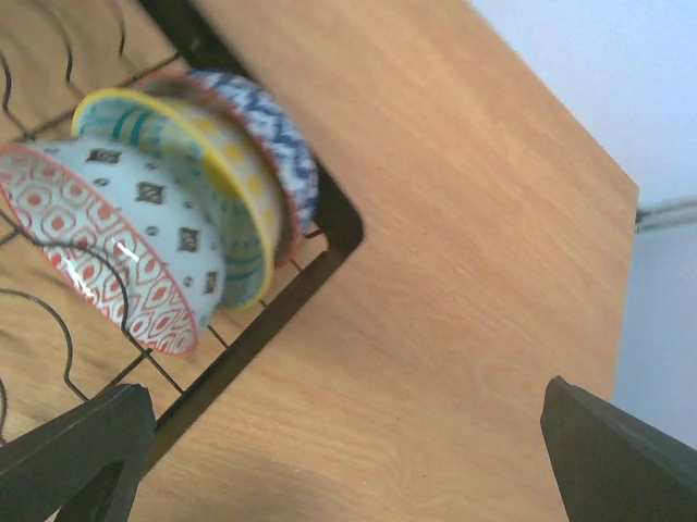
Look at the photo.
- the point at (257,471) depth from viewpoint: 280 millimetres
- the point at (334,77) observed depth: 366 millimetres
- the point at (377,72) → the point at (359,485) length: 349 millimetres
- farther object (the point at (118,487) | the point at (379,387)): the point at (379,387)
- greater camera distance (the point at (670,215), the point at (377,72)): the point at (670,215)
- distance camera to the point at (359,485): 316 millimetres
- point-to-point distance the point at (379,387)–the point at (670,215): 534 millimetres
